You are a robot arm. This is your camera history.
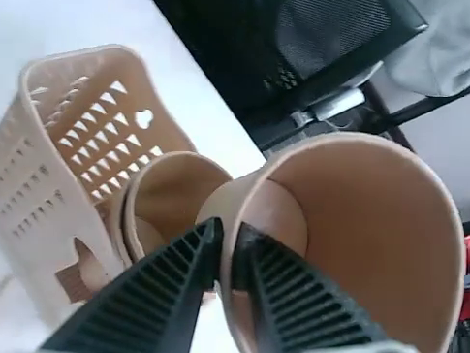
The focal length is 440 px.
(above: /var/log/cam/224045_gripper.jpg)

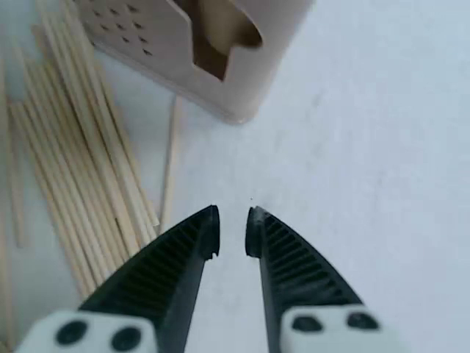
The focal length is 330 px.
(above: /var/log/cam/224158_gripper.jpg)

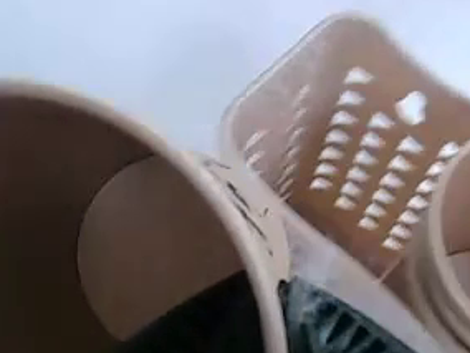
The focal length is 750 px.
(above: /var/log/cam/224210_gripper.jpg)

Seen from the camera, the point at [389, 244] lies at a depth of 36cm.
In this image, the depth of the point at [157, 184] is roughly 19cm.
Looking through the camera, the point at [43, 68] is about 44cm away.
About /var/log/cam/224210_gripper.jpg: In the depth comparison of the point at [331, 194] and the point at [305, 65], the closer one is the point at [305, 65].
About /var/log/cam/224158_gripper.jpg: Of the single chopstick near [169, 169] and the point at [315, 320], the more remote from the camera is the single chopstick near [169, 169].
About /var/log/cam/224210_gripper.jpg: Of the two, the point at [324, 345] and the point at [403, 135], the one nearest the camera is the point at [324, 345].
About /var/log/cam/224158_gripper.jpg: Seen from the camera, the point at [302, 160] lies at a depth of 28cm.
